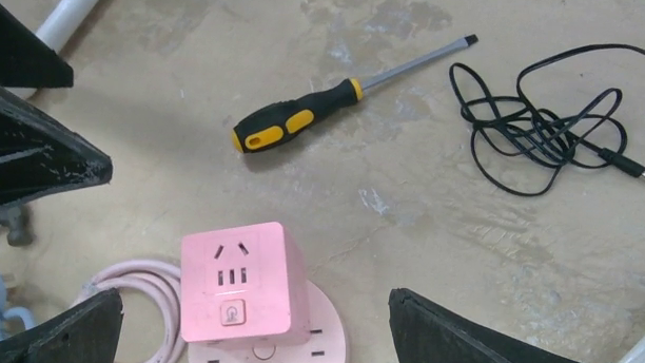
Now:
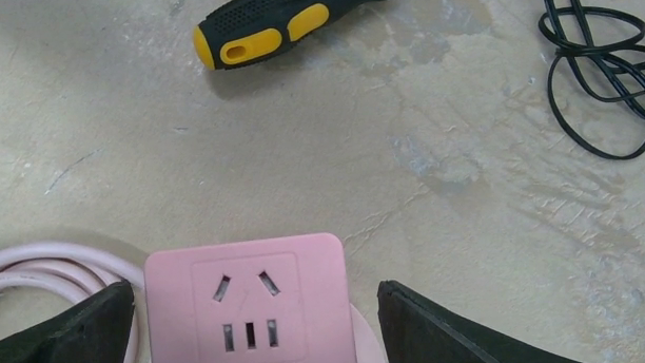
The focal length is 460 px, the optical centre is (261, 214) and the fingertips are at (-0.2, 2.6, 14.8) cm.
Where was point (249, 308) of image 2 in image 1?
[232, 262]
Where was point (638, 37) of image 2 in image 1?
[523, 111]
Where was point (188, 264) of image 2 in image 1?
[203, 240]
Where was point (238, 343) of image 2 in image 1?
[225, 281]
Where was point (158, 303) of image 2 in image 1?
[186, 260]
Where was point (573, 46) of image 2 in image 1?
[482, 122]
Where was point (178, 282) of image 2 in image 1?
[197, 249]
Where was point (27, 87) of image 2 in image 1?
[137, 171]
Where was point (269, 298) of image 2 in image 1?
[242, 256]
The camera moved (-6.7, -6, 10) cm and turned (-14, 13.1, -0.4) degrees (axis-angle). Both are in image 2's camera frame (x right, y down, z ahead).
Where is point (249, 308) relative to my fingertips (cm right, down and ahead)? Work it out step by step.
In image 1: (232, 262)
Lens distortion: small
Without the rotation = (232, 262) rotated by (14, -13.1, 0.4) degrees = (122, 148)
Shift in y = 148 − 308 = -160 px
Pixels from centre = 148 − 214 = -66 px
Depth = (focal length × move down − pixels from centre × move ahead) ÷ shift = (460 × (-6) − (-66) × 10) ÷ (-160) = (-2760 − (-660)) ÷ (-160) = -2100 ÷ (-160) = 13.1 cm
Right of the camera = (x − centre x) × depth ÷ focal length = (249 − 261) × 13.1 ÷ 460 = -0.3 cm
Down from the camera = (y − centre y) × depth ÷ focal length = (308 − 214) × 13.1 ÷ 460 = 2.7 cm
Offset = (right, down, depth) − fingertips = (-0.3, 2.7, 13.1) − (-0.2, 2.6, 14.8) = (-0.1, 0.1, -1.7) cm
Between the fingers? maybe
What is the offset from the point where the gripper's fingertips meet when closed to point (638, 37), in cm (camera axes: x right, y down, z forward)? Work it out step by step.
In image 1: (523, 111)
Lens distortion: small
Without the rotation = (523, 111) rotated by (14, -13.1, 0.4) degrees = (414, 2)
Shift in x = 414 − 638 = -224 px
Pixels from centre = 414 − 261 = 153 px
Depth = (focal length × move right − pixels from centre × move ahead) ÷ shift = (460 × (-6.7) − 153 × 10) ÷ (-224) = (-3082 − 1530) ÷ (-224) = -4612 ÷ (-224) = 20.6 cm
Right of the camera ≈ 17.1 cm
Down from the camera ≈ -8.1 cm
Offset = (right, down, depth) − fingertips = (17.1, -8.1, 20.6) − (-0.2, 2.6, 14.8) = (17.3, -10.7, 5.8) cm
Between the fingers? no
